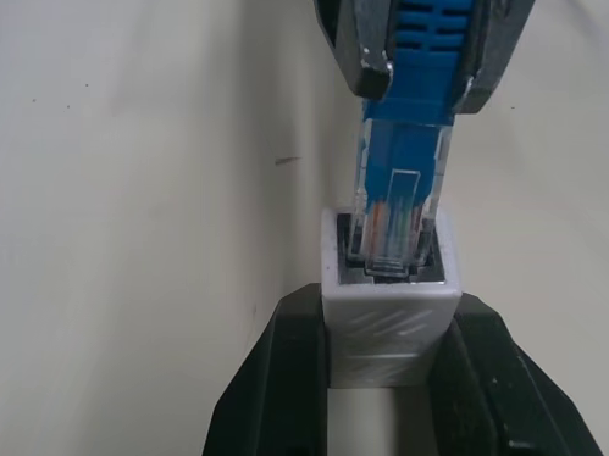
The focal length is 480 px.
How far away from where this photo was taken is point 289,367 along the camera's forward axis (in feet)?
0.217

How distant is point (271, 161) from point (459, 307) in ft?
0.221

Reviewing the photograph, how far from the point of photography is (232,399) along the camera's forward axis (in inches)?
2.54

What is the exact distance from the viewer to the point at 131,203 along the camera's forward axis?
0.390 ft

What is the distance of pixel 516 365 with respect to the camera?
2.56 inches

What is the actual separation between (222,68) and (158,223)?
0.064 meters

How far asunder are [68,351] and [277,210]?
53 mm

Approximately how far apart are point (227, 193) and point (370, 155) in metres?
0.060

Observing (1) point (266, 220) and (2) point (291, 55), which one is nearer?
(1) point (266, 220)

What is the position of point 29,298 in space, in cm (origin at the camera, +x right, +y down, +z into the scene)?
(-5.7, 1.5, 10.3)

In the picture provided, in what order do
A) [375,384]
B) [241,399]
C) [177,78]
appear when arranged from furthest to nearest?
[177,78], [375,384], [241,399]

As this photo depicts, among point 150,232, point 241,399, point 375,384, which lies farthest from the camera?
point 150,232

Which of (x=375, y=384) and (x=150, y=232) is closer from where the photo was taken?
(x=375, y=384)

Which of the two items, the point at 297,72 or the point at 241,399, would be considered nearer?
the point at 241,399

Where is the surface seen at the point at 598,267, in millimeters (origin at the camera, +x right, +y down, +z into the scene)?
(68, 9, 106)

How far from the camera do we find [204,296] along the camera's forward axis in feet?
0.334

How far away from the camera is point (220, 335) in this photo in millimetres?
96

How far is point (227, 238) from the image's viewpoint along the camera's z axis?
11.1 cm

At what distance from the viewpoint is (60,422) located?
0.288 feet

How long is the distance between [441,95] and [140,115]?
0.102 m

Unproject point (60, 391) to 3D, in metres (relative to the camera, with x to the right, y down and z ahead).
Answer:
(-0.046, 0.031, 0.091)

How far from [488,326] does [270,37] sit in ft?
0.416

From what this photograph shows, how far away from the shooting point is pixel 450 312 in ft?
0.236
